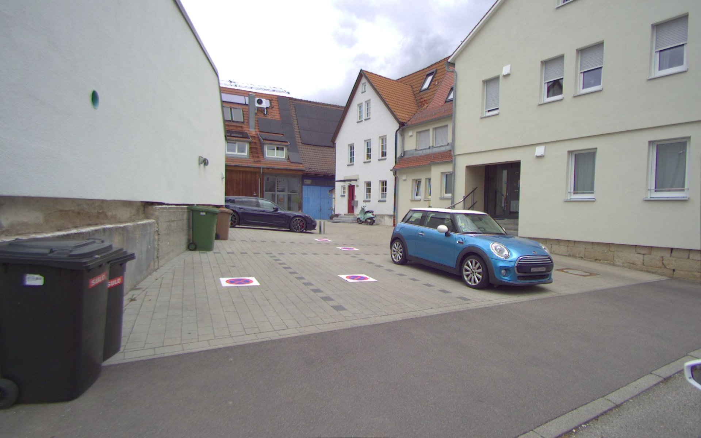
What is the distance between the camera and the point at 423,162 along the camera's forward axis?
18.9 metres

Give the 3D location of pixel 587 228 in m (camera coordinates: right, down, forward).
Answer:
(6.90, 0.20, 10.60)

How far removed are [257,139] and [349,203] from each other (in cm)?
1233

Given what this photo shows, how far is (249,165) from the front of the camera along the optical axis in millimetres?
30026

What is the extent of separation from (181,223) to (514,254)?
726 cm

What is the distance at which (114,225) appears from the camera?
473 centimetres

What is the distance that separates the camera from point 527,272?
6.50 metres

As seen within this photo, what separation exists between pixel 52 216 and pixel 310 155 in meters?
31.0

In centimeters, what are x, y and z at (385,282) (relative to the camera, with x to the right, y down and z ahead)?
(59, 106, 650)

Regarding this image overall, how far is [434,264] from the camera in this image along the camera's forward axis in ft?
24.9

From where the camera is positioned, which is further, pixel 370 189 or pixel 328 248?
pixel 370 189

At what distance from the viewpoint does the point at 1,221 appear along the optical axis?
300 centimetres

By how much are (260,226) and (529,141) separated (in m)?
11.3

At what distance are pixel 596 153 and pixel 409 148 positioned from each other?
11.2 metres

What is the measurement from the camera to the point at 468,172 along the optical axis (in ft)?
47.5

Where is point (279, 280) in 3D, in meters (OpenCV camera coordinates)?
(-1.26, 0.96, 6.14)

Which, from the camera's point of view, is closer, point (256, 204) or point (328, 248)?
point (328, 248)

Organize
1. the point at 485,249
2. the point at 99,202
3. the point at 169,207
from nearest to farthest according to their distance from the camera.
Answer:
the point at 99,202 → the point at 485,249 → the point at 169,207

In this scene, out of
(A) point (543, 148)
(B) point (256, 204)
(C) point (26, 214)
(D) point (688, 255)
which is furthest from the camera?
(B) point (256, 204)

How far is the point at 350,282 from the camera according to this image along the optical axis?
253 inches

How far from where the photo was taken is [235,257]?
309 inches

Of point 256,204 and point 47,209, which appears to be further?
point 256,204

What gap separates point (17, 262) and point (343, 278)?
4.87 m
